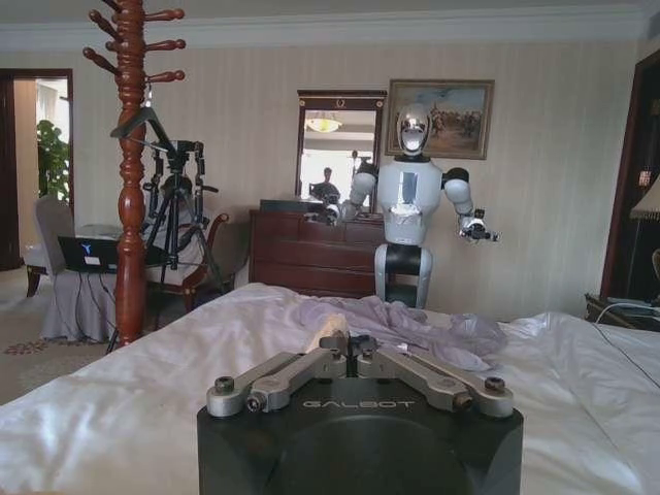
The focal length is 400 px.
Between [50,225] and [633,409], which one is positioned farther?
[50,225]

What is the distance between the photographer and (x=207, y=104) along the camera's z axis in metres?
3.653

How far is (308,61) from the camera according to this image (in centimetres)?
341.6

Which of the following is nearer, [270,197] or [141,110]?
[141,110]

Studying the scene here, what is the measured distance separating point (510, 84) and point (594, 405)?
2931 mm

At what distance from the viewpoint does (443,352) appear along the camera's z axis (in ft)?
3.124

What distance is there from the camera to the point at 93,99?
391.4 centimetres

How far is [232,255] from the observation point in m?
3.253

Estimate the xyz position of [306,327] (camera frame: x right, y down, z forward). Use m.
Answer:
(-0.056, 0.229, 1.204)

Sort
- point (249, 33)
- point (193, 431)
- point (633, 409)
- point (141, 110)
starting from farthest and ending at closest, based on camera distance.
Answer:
1. point (249, 33)
2. point (141, 110)
3. point (633, 409)
4. point (193, 431)

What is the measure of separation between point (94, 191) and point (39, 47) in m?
1.520

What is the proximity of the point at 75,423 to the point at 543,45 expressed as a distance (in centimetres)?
362.2

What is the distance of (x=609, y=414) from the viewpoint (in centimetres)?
75.4

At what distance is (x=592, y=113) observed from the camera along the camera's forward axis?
9.822 feet

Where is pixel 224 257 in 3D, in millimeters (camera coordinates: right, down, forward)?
(-790, 54, 3148)

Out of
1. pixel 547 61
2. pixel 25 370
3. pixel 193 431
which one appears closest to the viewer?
pixel 193 431

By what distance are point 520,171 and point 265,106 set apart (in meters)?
2.185

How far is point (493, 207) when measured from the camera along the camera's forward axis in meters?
3.232

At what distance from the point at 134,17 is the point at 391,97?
242.6cm

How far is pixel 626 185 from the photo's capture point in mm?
2896

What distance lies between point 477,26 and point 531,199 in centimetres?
140.7

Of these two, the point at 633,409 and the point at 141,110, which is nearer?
the point at 633,409

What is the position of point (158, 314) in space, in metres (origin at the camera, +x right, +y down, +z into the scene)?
(-1.302, 0.495, 3.132)
